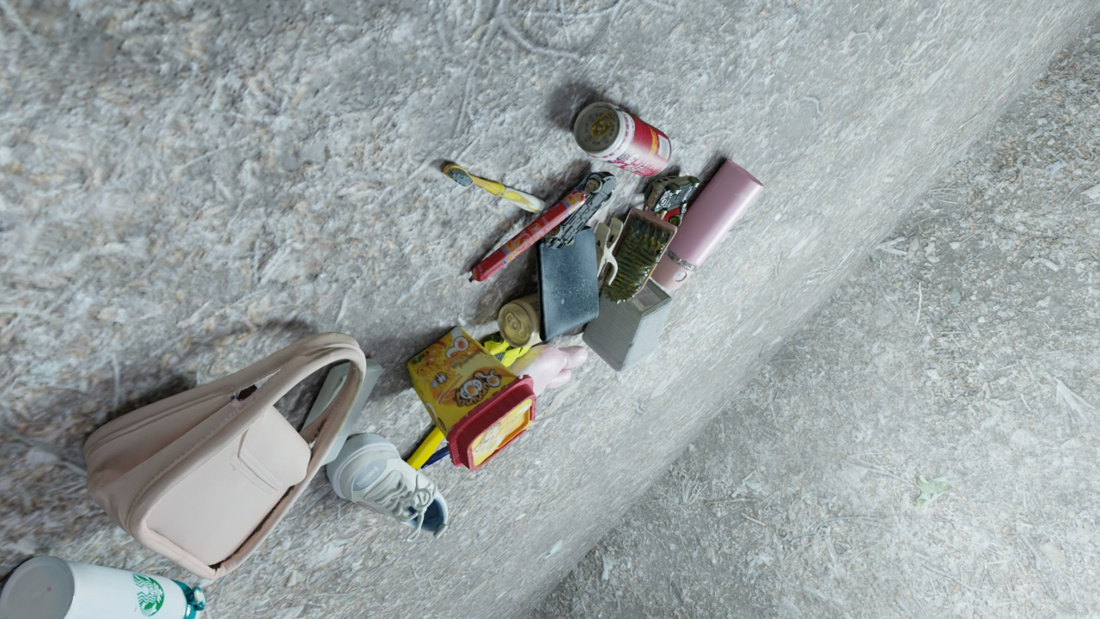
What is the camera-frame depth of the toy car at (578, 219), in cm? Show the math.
Edges: (609, 172), (547, 245)
Real span parallel to the image plane ≈ 10.4 cm
Span in pixels = sqrt((609 - 547)^2 + (245 - 172)^2) = 96 px
Focal length ≈ 790 px
Distance = focal length * real span / span in pixels = 790 * 10.4 / 96 = 85.6 cm
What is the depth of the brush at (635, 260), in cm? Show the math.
Edges: (656, 215), (609, 299)
Real span parallel to the image plane ≈ 12.7 cm
Span in pixels = sqrt((656 - 609)^2 + (299 - 215)^2) = 96 px
Distance = focal length * real span / span in pixels = 790 * 12.7 / 96 = 104.5 cm
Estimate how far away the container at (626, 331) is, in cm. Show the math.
Edges: (659, 285), (598, 356)
Real span parallel to the image plane ≈ 13.7 cm
Span in pixels = sqrt((659 - 598)^2 + (356 - 285)^2) = 94 px
Distance = focal length * real span / span in pixels = 790 * 13.7 / 94 = 115.1 cm
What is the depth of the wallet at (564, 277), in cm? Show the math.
Edges: (543, 241), (547, 341)
Real span parallel to the image plane ≈ 11.8 cm
Span in pixels = sqrt((547 - 543)^2 + (341 - 241)^2) = 100 px
Distance = focal length * real span / span in pixels = 790 * 11.8 / 100 = 93.2 cm
